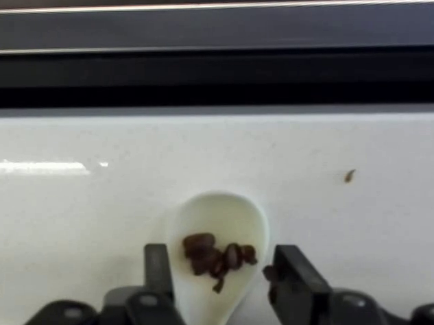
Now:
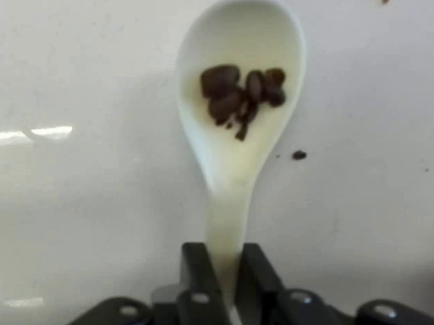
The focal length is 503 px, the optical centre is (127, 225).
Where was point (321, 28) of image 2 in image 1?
[289, 196]
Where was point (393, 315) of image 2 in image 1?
on the gripper
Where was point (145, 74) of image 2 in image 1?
[127, 219]
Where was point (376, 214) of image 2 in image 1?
out of view
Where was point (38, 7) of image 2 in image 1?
[39, 156]
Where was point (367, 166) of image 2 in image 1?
hidden
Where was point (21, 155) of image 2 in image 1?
[13, 274]
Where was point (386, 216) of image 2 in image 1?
out of view
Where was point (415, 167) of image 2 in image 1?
out of view
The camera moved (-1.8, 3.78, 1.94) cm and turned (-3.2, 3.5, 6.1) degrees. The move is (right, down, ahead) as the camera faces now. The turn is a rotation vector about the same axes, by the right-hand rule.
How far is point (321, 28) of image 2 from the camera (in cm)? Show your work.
Same point in image 1: (289, 196)
Lens distortion: small
Without the rotation = (289, 196) rotated by (3.2, -3.5, -6.1) degrees = (251, 153)
Parallax in y = 153 - 28 = 125 px
Pixels from centre = 153 - 225 = -72 px
Depth = (focal length * move down - pixels from centre * move ahead) / parallax = (503 * 3.78 - (-72) * 1.94) / 125 = (1901.34 - (-139.68)) / 125 = 2041.02 / 125 = 16.3 cm
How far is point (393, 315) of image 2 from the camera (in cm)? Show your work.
Same point in image 1: it moves with the camera, so can't triangulate
Depth by eye: about 11.7 cm
